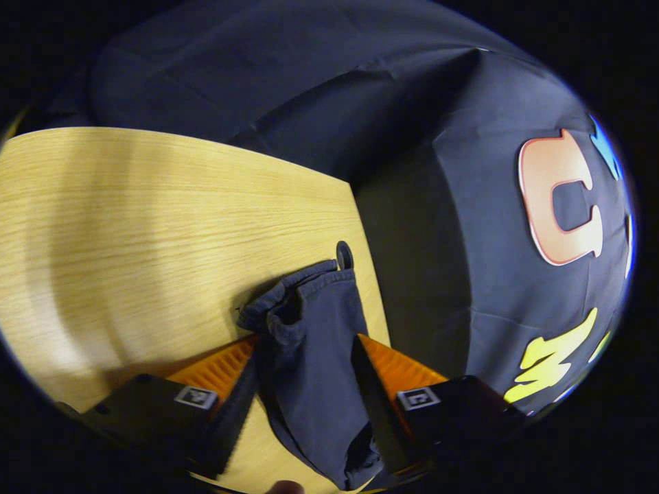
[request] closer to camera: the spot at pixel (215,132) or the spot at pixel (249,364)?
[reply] The spot at pixel (249,364).
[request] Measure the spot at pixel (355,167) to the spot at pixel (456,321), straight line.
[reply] 39.2 cm.
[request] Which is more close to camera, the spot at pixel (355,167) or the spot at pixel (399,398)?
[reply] The spot at pixel (399,398).
